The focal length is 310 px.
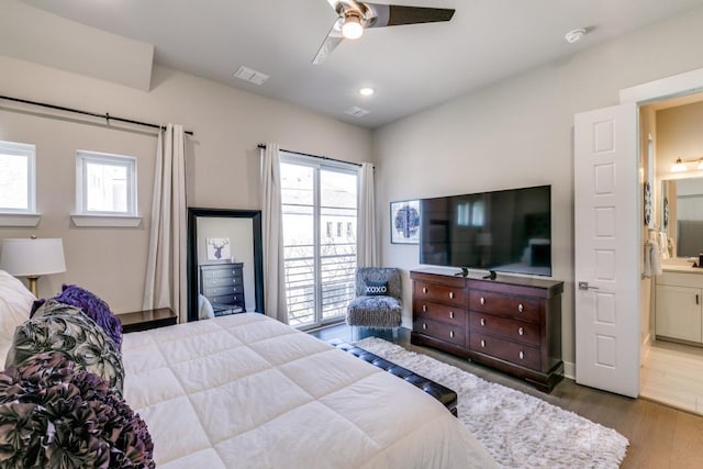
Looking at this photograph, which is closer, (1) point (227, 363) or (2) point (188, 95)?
(1) point (227, 363)

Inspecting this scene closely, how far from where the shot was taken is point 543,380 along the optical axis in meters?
2.65

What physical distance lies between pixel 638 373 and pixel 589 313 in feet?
1.77

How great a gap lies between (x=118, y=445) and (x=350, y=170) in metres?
4.34

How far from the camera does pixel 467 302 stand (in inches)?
127

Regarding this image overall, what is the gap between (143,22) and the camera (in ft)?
7.91

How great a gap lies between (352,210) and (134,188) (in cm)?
275

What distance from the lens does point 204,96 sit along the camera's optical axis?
3311 mm

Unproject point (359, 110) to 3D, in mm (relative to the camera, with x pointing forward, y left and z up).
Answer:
(4180, -112, 1688)

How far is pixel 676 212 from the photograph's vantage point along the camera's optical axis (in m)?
3.85

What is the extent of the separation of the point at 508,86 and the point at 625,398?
3123mm

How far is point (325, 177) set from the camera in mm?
4465

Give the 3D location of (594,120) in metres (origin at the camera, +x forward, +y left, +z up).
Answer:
(2.69, -2.13, 1.00)

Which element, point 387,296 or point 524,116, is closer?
point 524,116

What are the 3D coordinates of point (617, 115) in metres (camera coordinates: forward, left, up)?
(2.58, -2.24, 1.00)

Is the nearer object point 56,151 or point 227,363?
point 227,363

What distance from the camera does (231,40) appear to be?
2.66 m

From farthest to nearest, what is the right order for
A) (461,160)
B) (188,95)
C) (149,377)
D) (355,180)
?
(355,180)
(461,160)
(188,95)
(149,377)

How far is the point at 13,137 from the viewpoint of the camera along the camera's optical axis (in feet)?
7.77

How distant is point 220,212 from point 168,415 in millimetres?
2496

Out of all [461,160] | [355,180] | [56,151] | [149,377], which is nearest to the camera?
[149,377]

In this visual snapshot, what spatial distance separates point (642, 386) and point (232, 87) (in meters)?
5.01

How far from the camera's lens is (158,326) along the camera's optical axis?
8.53 feet
